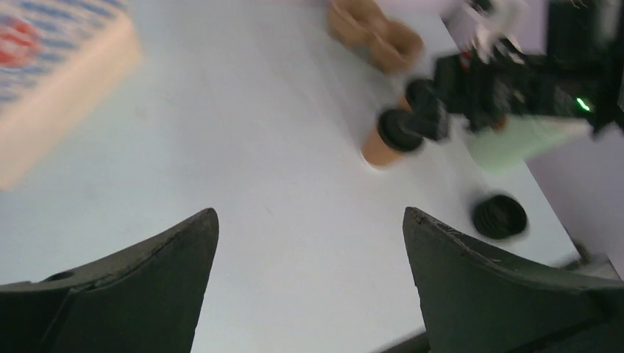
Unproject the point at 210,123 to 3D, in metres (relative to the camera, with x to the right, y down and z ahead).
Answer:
(-0.168, -0.088, 0.513)

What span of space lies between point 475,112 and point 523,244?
1.374 ft

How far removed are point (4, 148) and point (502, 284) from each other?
1.651 feet

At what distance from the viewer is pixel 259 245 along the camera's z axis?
0.459m

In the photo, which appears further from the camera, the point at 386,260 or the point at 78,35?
the point at 386,260

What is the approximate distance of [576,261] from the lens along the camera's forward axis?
2.182 ft

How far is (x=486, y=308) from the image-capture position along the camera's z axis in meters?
0.079

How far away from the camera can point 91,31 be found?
1.323ft

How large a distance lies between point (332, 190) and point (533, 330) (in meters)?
0.476

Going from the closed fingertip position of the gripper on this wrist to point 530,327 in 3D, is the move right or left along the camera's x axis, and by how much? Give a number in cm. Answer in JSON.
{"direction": "right", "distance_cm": 4.5}

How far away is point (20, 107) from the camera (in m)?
0.359

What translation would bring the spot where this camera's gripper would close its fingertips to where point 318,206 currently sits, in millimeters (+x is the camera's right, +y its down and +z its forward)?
(10, 29, 367)

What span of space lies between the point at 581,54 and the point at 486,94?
89mm

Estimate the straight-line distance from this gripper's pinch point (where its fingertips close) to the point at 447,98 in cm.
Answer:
27.9

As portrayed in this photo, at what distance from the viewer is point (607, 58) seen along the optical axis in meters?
0.260

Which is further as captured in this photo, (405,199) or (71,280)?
(405,199)

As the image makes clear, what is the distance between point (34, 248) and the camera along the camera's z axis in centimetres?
37.0

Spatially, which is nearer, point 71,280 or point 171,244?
point 71,280

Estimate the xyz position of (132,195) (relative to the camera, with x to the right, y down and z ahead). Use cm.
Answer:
(-24.7, 2.5, 43.0)

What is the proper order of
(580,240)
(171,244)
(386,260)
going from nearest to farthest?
(171,244) < (386,260) < (580,240)

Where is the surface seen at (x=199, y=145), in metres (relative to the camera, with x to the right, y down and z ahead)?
(-0.178, -0.051, 0.492)

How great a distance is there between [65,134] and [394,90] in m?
0.597

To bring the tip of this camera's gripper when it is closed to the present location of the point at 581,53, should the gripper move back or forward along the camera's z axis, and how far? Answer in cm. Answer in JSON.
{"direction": "forward", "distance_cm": 11.5}

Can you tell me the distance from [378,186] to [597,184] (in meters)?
0.516

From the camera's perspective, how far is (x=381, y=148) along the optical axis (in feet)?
1.697

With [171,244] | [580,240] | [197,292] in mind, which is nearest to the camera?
[171,244]

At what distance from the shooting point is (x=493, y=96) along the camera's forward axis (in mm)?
341
